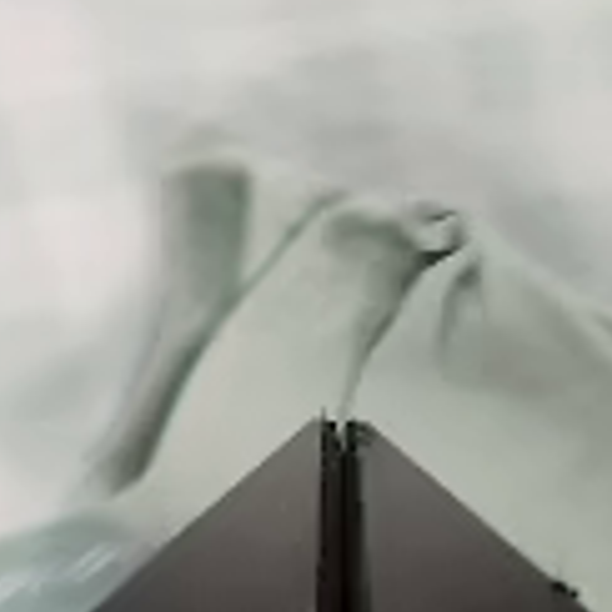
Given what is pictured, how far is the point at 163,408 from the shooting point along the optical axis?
0.45 m

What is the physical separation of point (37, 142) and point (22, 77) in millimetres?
24

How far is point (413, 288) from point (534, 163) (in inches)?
3.27

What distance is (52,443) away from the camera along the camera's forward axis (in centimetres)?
43.8

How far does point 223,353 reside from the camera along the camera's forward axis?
463mm

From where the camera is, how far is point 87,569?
441 mm

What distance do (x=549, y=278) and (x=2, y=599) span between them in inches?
10.06

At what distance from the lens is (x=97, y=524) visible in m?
0.44

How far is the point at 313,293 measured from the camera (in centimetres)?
47.6

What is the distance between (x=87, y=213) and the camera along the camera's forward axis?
1.460 ft

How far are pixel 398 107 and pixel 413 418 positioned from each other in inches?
5.04

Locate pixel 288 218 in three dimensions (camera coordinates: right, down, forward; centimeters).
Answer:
(-0.7, -3.5, 47.5)

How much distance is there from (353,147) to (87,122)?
10.8 cm

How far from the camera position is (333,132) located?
0.48 m

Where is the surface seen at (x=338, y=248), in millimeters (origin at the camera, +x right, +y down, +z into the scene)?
(13, -23, 480)

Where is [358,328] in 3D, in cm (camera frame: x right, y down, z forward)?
(2.1, 0.9, 48.3)

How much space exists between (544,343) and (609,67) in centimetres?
13.3

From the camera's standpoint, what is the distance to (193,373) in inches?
18.03
